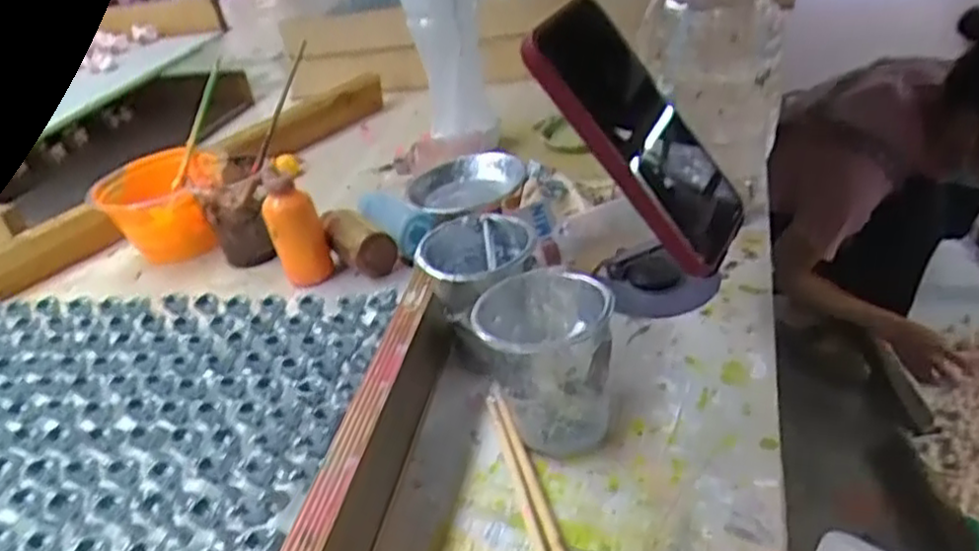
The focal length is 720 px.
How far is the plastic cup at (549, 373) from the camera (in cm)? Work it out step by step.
Edge pixels: (554, 266), (554, 457)
Actual span ≈ 9.5 cm
Apparent span = 457 − 266 = 191 px
Distance from the camera = focal length × actual span / apparent span = 720 × 9.5 / 191 = 35.8 cm
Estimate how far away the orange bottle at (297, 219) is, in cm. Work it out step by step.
Edge pixels: (270, 165), (315, 285)
Actual span ≈ 9.4 cm
Apparent span = √((315 − 270)² + (285 − 165)²) = 128 px
Distance from the camera = focal length × actual span / apparent span = 720 × 9.4 / 128 = 52.9 cm
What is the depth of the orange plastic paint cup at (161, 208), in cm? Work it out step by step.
Edge pixels: (95, 184), (212, 183)
Actual span ≈ 10.1 cm
Apparent span = √((212 − 95)² + (184 − 183)²) = 117 px
Distance from the camera = focal length × actual span / apparent span = 720 × 10.1 / 117 = 62.2 cm
